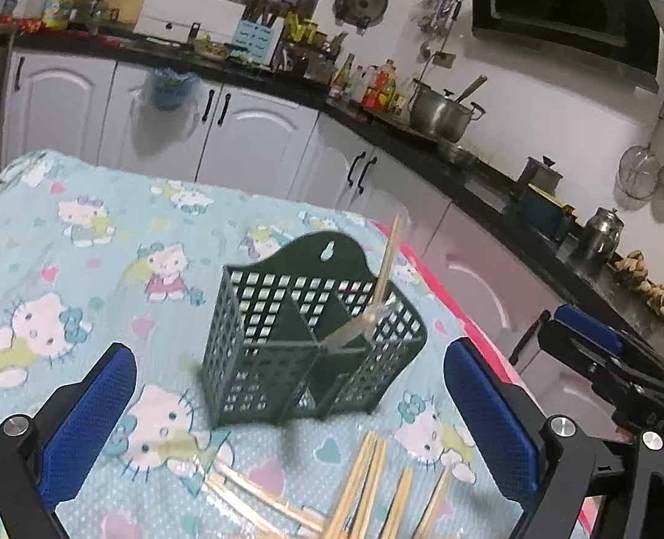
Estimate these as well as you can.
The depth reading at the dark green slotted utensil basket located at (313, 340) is 282 mm.
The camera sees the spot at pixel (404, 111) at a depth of 1679 mm.
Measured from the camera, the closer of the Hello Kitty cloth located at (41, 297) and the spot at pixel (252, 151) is the Hello Kitty cloth located at (41, 297).
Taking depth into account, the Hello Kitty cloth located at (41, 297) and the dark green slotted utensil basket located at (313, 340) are 281 mm apart.
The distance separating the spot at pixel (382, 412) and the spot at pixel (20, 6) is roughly 1834 mm.
